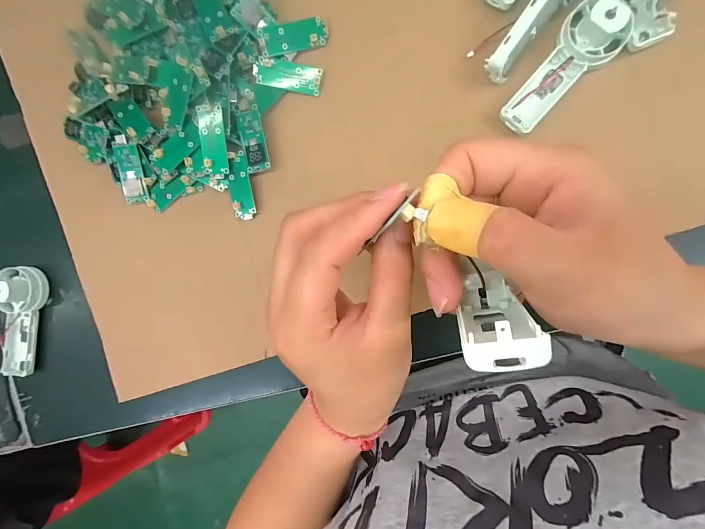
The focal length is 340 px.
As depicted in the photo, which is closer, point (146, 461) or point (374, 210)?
point (374, 210)

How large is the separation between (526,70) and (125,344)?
406mm

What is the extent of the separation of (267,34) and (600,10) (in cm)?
21.7

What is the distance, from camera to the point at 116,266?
31.5cm

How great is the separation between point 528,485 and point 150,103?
1.179ft

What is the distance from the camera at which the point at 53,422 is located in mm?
306

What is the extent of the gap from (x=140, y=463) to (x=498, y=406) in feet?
3.274

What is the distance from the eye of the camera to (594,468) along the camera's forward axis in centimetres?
16.1

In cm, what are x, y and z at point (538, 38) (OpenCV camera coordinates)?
(12.6, -15.3, 22.7)

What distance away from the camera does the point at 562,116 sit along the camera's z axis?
0.246m

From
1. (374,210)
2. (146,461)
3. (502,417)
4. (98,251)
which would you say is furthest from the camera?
(146,461)

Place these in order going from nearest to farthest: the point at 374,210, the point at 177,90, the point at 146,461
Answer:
the point at 374,210 → the point at 177,90 → the point at 146,461

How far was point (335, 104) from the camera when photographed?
0.835 ft

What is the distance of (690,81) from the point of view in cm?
23.7

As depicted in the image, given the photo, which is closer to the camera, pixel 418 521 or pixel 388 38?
pixel 418 521

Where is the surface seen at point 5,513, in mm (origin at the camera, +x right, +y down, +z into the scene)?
(-530, 381, 514)

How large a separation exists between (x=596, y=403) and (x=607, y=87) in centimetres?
22.3

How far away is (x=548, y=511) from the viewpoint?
6.02 inches

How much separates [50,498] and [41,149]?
65.1 cm

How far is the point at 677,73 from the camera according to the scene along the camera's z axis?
0.238 m

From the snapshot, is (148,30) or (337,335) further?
(148,30)

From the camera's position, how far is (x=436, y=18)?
241mm

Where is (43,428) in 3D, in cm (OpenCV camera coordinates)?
(-27.6, 14.6, 30.1)
